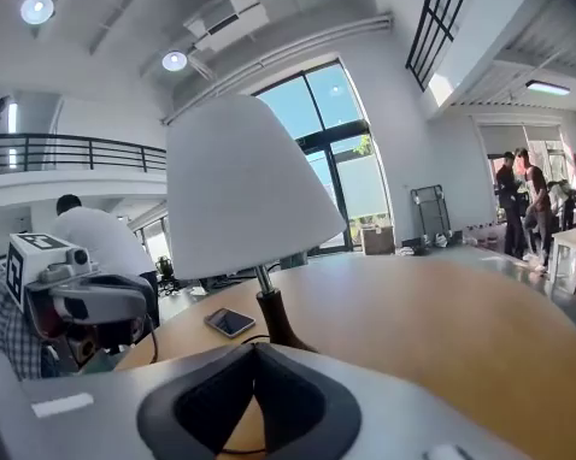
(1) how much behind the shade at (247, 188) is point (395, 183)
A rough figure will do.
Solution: approximately 3.2 m
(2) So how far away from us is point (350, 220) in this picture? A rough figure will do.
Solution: approximately 3.9 m
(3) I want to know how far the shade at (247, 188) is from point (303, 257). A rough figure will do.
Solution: approximately 2.3 m
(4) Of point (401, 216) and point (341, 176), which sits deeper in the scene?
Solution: point (341, 176)
